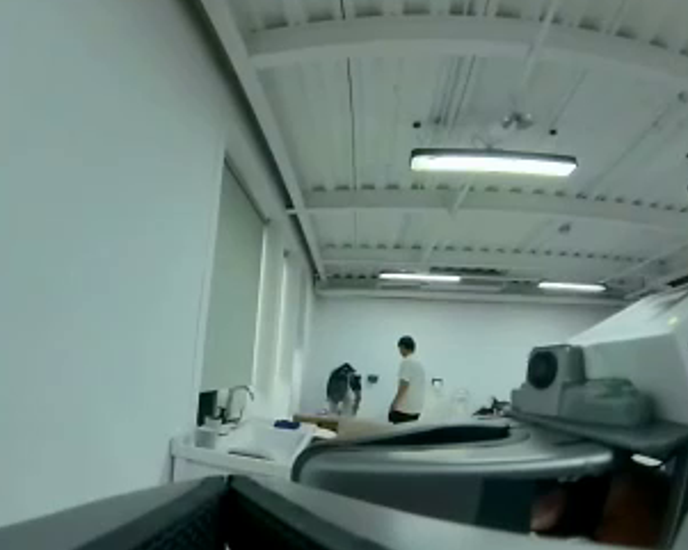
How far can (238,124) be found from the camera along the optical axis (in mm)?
2109

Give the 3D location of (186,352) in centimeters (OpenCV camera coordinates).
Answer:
(-66.1, 33.3, 134.0)

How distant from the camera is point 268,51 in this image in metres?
1.623

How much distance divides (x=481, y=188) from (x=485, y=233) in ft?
3.817

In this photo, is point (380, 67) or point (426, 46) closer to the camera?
point (426, 46)

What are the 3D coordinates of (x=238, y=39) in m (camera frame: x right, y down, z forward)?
(-0.434, -1.170, 1.495)

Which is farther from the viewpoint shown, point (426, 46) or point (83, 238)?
point (426, 46)

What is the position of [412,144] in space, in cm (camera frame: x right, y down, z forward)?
(56.4, -101.5, 277.9)

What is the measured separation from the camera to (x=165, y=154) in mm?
1215

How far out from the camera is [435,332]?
209.08 inches

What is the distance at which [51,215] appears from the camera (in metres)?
0.652

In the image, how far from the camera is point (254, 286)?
3.026m

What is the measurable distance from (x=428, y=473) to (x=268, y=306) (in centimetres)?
321.4

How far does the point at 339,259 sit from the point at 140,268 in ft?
12.503

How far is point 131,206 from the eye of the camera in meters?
0.990

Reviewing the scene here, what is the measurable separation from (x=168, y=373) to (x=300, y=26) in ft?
6.013

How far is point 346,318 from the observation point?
5.130 metres

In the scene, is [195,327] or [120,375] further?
[195,327]

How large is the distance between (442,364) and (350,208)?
9.684 ft

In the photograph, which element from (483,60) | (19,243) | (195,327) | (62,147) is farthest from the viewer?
(483,60)

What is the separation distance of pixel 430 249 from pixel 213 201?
3.686m

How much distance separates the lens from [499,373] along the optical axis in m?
5.203

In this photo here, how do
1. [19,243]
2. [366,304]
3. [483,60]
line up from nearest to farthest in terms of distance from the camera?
[19,243]
[483,60]
[366,304]
